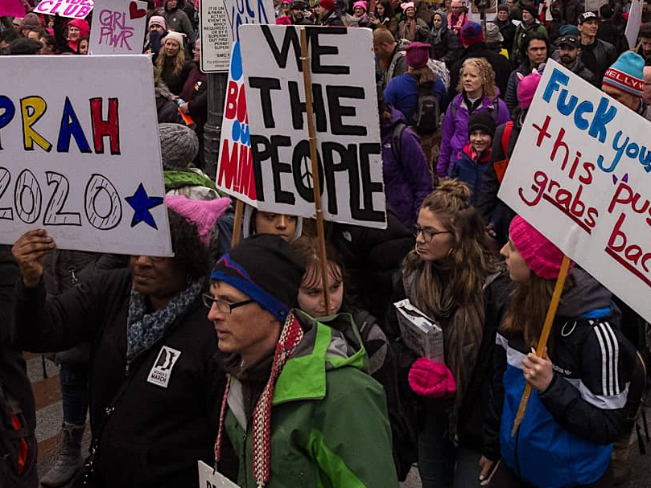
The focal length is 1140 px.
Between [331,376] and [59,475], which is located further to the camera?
[59,475]

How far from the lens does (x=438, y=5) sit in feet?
68.0

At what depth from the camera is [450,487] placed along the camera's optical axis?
4.28 m

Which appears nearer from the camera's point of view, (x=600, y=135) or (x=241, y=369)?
(x=241, y=369)

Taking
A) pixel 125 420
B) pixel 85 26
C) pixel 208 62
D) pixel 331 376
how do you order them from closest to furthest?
pixel 331 376, pixel 125 420, pixel 208 62, pixel 85 26

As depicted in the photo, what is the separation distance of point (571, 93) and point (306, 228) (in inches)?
53.6

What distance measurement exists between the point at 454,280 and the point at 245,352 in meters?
1.44

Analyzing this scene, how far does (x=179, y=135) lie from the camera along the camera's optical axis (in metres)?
5.41

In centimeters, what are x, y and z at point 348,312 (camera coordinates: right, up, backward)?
(7, -22, -371)

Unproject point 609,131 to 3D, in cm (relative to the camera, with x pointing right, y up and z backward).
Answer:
(86, 34, -351)

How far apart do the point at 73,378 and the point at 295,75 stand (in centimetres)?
232

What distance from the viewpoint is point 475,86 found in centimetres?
784

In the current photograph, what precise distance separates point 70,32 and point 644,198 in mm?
10703

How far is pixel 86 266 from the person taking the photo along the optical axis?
4.88 metres

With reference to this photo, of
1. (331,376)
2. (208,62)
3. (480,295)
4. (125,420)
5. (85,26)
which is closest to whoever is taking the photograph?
(331,376)

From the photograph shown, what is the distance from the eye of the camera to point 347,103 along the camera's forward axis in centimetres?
380

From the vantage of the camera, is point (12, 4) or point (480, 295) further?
point (12, 4)

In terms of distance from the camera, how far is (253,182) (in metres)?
4.19

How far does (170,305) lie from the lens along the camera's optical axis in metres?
3.39

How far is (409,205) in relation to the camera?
665 centimetres

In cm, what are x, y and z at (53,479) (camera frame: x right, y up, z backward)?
(-130, -113, -541)

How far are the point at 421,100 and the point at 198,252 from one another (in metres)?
5.56

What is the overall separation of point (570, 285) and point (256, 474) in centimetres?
137
